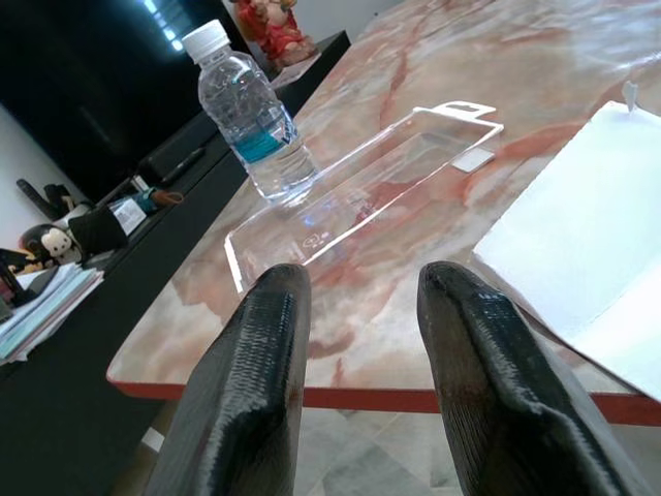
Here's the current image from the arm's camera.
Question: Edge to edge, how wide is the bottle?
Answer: Looks like 4.9 cm.

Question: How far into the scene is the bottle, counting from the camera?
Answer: 29.4 cm from the camera.

